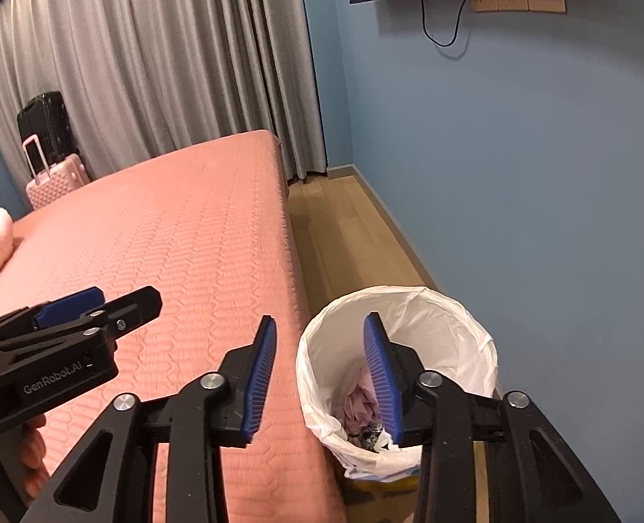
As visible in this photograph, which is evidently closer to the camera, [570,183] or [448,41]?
[570,183]

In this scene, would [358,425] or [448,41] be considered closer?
[358,425]

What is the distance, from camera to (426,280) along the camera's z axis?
1.048 meters

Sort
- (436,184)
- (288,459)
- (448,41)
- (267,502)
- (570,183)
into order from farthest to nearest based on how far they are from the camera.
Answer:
1. (436,184)
2. (448,41)
3. (570,183)
4. (288,459)
5. (267,502)

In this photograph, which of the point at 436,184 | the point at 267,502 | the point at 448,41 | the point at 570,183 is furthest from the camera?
the point at 436,184

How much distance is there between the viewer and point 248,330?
397 mm

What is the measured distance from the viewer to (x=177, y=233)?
2.023 ft

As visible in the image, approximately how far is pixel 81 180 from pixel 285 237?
5.441 ft

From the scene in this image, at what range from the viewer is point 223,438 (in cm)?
6.6

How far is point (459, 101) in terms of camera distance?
0.583m

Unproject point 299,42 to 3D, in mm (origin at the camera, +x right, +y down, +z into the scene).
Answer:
(-121, -1173, 1278)

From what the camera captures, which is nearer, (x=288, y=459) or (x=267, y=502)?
(x=267, y=502)

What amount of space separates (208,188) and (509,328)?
2.867ft

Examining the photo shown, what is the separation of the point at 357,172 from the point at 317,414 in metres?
1.569

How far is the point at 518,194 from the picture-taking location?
0.494 metres

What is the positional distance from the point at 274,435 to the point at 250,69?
1626 mm

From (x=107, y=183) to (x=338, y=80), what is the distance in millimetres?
1304

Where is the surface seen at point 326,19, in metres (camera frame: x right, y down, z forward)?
(0.027, -1.281, 1.196)

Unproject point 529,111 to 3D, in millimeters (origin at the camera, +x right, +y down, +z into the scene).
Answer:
(371, -264, 385)

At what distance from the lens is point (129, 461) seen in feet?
0.160

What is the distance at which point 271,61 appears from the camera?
4.313 feet

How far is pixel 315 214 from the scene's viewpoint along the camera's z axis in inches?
60.40

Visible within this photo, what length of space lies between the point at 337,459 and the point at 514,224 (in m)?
0.550
